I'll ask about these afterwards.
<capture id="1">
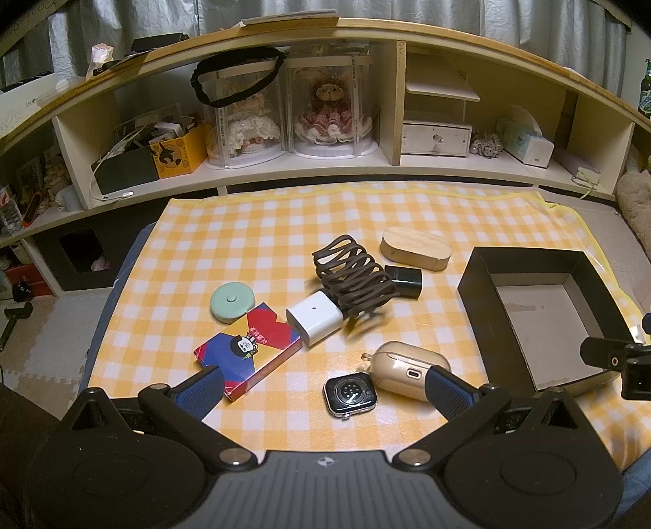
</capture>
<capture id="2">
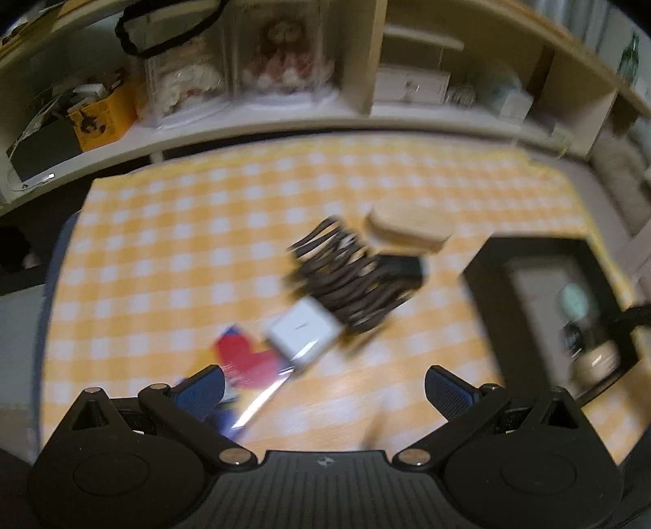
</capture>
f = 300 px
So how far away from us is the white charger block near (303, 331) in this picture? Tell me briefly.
About 22.7 centimetres.
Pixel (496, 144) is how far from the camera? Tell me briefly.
The depth is 49.3 centimetres.
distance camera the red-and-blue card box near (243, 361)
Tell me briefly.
That's 21.6 centimetres.
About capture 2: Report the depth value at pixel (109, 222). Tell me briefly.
Close to 27.3 centimetres.
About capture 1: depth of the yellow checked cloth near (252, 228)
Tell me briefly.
Somewhere near 41.6 centimetres.
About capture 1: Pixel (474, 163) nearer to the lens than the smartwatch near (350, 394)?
No.
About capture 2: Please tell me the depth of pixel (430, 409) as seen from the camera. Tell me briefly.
Somewhere near 23.1 centimetres.
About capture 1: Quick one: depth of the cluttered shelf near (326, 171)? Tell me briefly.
It's about 54.5 centimetres away.
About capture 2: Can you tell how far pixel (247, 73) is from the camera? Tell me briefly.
The camera is 40.3 centimetres from pixel (247, 73).
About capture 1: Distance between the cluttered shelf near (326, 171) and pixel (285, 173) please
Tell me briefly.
Roughly 7.9 centimetres.
